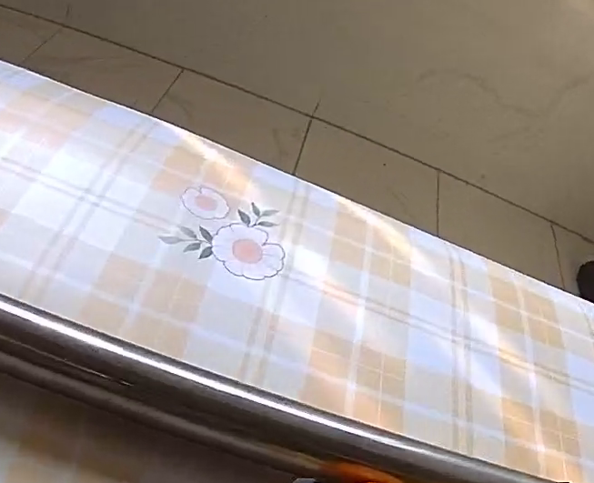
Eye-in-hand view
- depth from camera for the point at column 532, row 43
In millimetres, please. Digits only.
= 1270
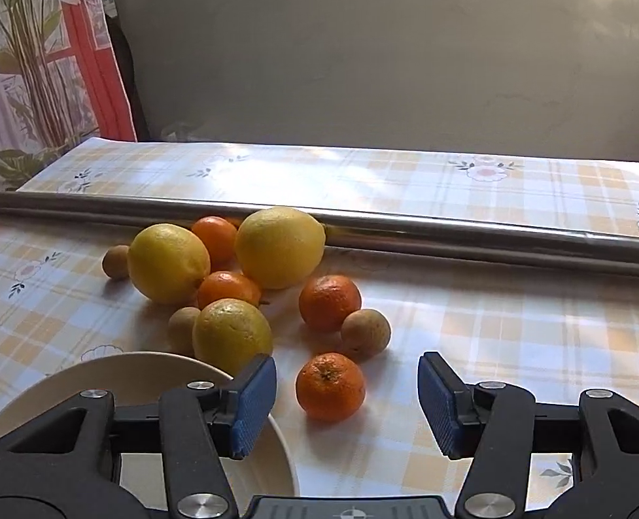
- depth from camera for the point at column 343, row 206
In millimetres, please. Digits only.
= 426
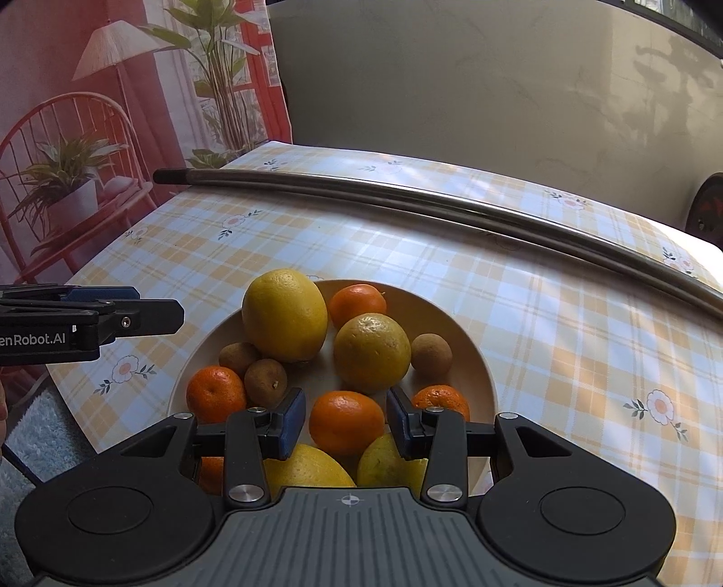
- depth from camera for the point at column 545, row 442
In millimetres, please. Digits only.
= 72
